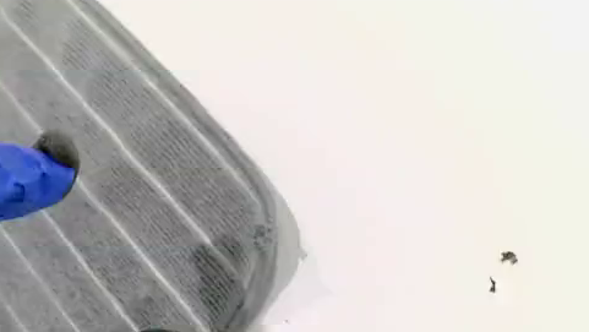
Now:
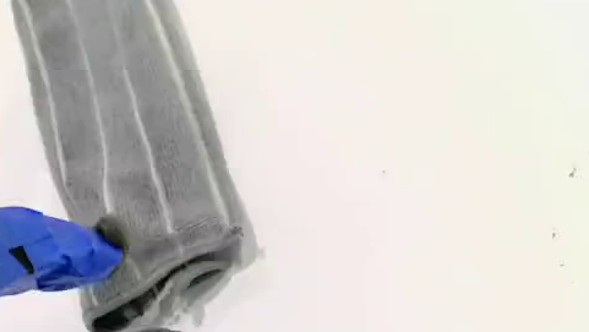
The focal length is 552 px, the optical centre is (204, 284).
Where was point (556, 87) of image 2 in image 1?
[438, 186]
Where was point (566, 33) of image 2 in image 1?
[428, 123]
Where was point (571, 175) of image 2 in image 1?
[492, 285]
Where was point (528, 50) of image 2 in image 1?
[392, 152]
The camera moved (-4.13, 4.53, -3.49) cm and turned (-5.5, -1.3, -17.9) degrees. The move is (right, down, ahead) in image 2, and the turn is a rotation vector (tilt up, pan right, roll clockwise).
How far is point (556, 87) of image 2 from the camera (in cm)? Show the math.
Same point in image 1: (438, 186)
Lens distortion: small
With the camera's turn undone = (438, 186) rotated by (5.5, 1.3, 17.9) degrees = (484, 211)
Parallax in y = 211 - 87 = 124 px
Pixels from centre = 211 - 284 = -73 px
Depth = (focal length * move down - pixels from centre * move ahead) / parallax = (552 * 4.53 - (-73) * (-3.49)) / 124 = (2500.56 - 254.77) / 124 = 2245.79 / 124 = 18.1 cm
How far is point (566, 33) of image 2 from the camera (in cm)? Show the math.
Same point in image 1: (428, 123)
Lens distortion: small
With the camera's turn undone = (428, 123) rotated by (5.5, 1.3, 17.9) degrees = (498, 145)
Parallax in y = 145 - 33 = 112 px
Pixels from centre = 145 - 284 = -139 px
Depth = (focal length * move down - pixels from centre * move ahead) / parallax = (552 * 4.53 - (-139) * (-3.49)) / 112 = (2500.56 - 485.11) / 112 = 2015.45 / 112 = 18.0 cm
